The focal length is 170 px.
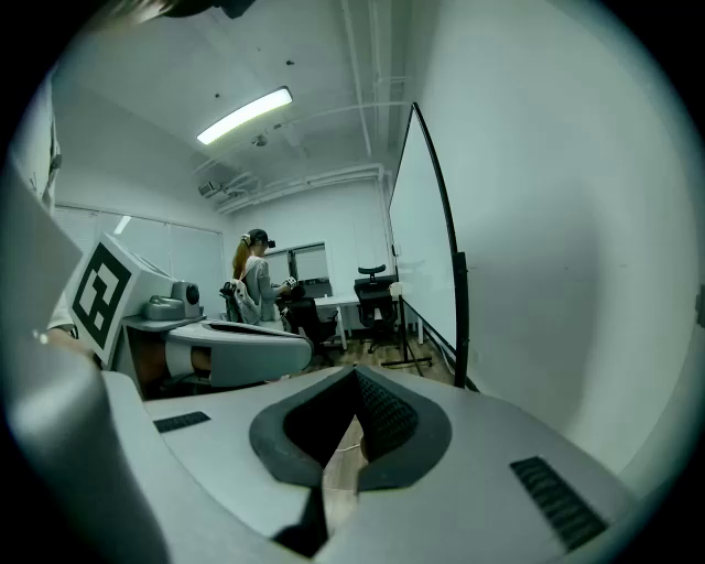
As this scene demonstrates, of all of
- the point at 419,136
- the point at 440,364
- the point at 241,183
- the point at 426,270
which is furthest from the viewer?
the point at 241,183

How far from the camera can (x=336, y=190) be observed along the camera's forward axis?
10.000 feet

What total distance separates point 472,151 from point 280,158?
11.011 ft

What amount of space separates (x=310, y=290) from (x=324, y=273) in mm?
437

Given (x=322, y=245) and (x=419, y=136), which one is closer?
(x=419, y=136)

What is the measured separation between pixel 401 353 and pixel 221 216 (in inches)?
192.51

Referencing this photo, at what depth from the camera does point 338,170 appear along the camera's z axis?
2.653 meters

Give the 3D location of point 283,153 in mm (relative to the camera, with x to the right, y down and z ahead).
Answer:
(-1361, -2455, 2623)

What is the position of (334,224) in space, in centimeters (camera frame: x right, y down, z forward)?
(-38.4, -109.8, 313.5)

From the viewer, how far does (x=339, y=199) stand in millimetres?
3064

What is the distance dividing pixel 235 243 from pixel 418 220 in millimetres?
4394

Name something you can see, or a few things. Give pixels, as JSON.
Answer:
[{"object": "ceiling light", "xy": [245, 114]}]

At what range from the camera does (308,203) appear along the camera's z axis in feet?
10.402

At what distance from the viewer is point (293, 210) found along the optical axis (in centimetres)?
324.4

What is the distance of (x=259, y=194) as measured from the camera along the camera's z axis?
302.2 cm

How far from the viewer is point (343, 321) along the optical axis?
3053 millimetres

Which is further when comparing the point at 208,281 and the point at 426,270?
the point at 208,281

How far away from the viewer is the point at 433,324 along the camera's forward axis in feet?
2.316
